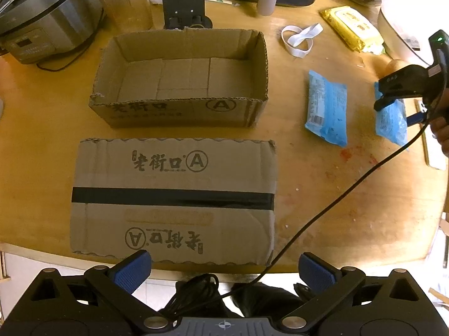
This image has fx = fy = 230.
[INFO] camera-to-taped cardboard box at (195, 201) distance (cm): 22.9
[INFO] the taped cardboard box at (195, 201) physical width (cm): 12.5
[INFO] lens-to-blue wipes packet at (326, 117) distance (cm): 31.1
